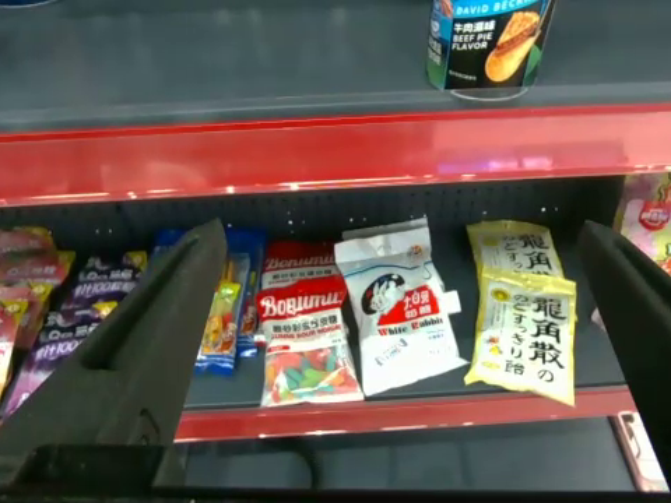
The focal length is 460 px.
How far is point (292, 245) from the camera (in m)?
0.740
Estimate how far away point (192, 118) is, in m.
0.258
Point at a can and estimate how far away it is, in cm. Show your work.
Pixel: (485, 32)
Opposite edges: (430, 40), (541, 48)
Size in the image = sqrt((541 - 430)^2 + (48 - 40)^2) = 111 px
True size: about 5.9 cm
Depth = focal length * true size / size in the image = 460 * 5.9 / 111 = 24.5 cm
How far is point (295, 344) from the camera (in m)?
0.605
